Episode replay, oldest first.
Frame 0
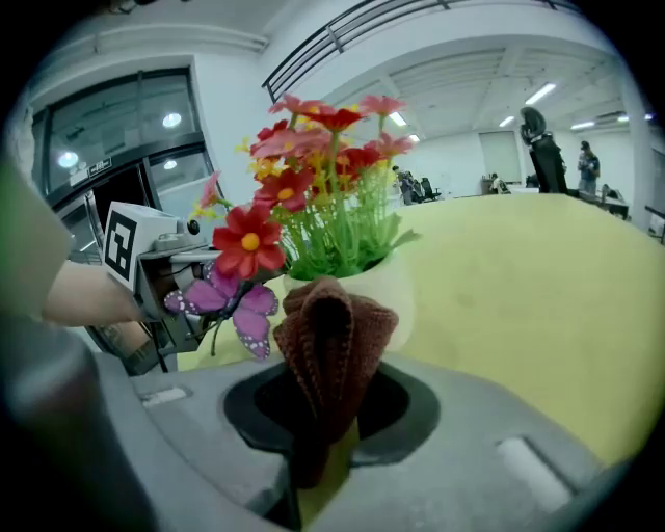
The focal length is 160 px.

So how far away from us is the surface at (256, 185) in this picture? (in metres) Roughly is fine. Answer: 2.1
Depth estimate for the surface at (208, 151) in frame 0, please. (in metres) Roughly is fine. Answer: 1.6
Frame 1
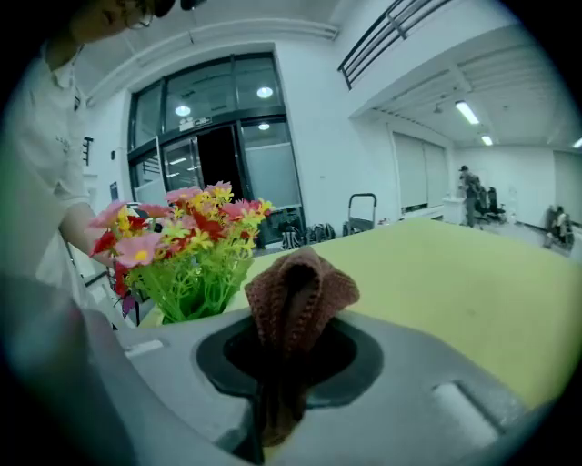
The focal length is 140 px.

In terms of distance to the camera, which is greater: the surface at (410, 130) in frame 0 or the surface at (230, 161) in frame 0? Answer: surface at (410, 130) in frame 0
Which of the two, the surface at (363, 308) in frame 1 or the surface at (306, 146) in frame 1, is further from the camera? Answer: surface at (306, 146) in frame 1
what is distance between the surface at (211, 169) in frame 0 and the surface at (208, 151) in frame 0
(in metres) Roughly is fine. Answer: 0.3
